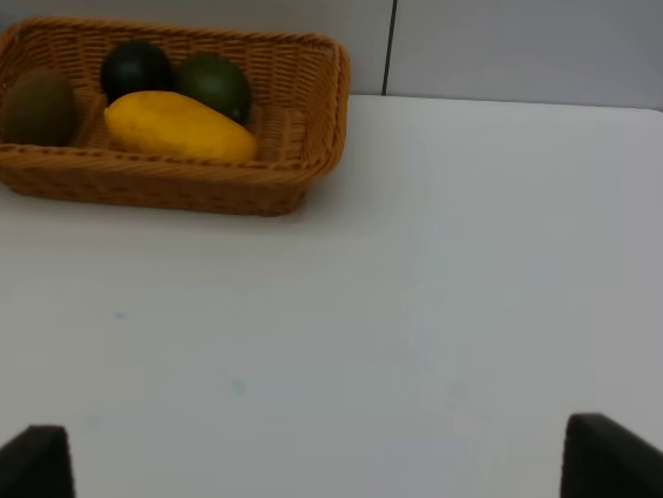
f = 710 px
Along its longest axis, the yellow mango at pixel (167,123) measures 11.2 centimetres.
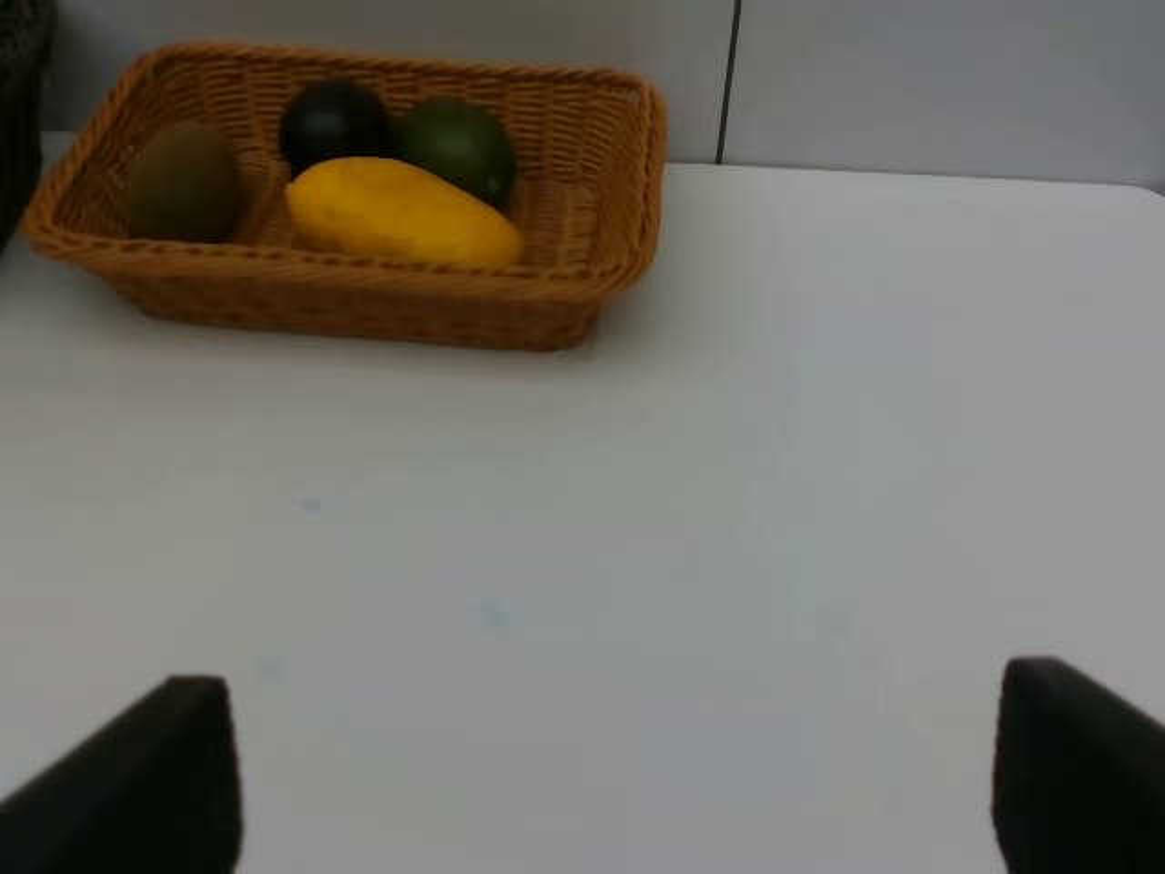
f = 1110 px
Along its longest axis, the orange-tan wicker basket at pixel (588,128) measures 29.7 centimetres.
